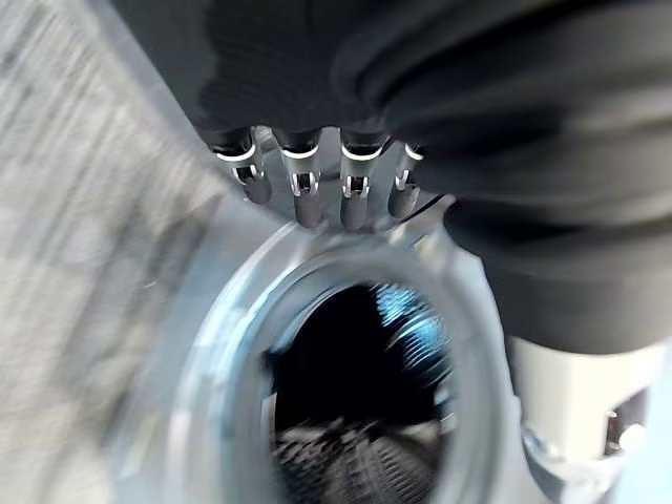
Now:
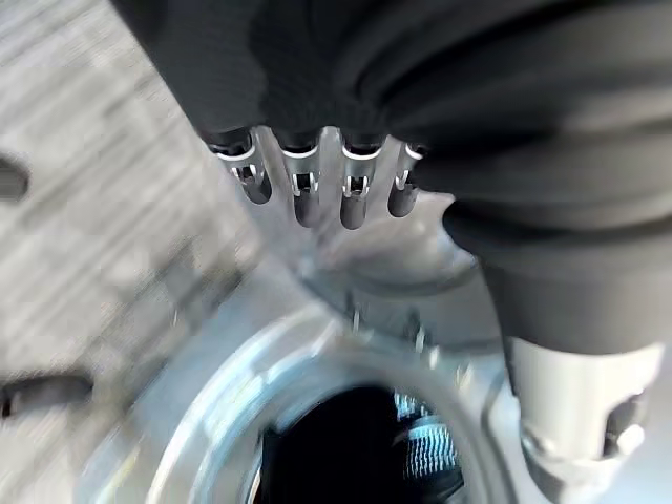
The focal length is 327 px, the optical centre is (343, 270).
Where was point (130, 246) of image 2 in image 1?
[78, 216]
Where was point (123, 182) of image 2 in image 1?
[45, 147]
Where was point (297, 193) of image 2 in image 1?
on the gripper
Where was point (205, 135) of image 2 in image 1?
on the gripper
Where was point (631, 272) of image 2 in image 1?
on the gripper
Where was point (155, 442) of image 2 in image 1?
[165, 393]
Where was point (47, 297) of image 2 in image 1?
[10, 286]
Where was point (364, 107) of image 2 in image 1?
on the gripper
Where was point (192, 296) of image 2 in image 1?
[161, 256]
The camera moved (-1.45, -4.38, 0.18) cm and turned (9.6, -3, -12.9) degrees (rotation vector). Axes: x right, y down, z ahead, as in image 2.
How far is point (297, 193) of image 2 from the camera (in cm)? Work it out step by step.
In image 1: it moves with the camera, so can't triangulate
Depth ≈ 17.5 cm
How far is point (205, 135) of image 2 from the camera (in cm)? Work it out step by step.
In image 1: it moves with the camera, so can't triangulate
Depth ≈ 10.6 cm
